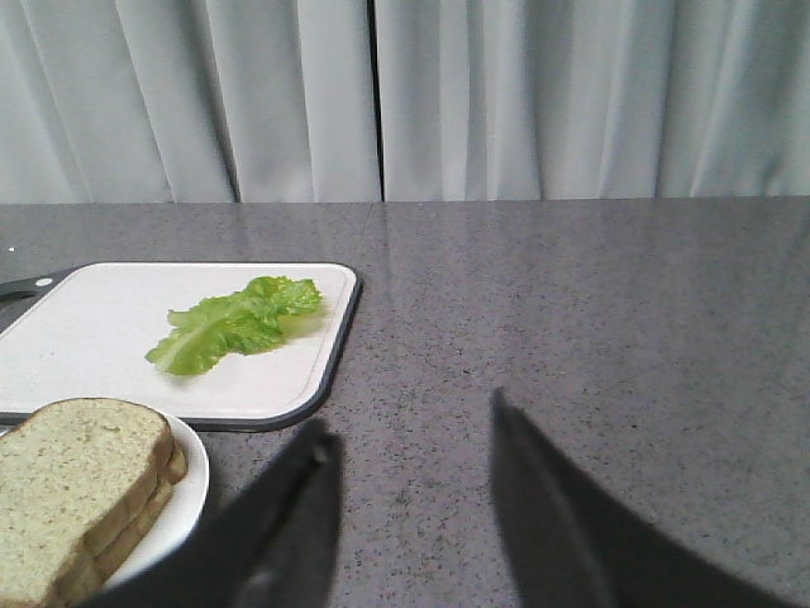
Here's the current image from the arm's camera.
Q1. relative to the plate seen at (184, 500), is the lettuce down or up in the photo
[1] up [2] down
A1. 1

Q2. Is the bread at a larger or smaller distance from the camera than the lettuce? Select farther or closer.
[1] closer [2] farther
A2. 1

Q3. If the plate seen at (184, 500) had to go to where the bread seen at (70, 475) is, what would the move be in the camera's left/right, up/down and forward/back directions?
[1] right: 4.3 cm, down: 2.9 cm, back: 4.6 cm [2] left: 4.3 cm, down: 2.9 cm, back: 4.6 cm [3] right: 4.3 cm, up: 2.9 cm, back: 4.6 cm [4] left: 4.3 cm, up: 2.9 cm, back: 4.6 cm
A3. 4

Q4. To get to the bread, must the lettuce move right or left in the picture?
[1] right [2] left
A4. 2

